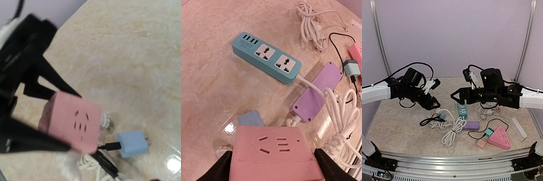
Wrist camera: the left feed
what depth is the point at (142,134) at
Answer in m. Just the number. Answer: 0.351
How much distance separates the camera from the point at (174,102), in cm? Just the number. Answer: 35.8
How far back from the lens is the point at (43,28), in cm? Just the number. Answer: 12.7
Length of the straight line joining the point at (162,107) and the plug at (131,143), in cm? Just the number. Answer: 10.3
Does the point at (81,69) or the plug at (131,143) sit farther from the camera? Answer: point at (81,69)
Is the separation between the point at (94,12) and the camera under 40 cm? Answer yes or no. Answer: no
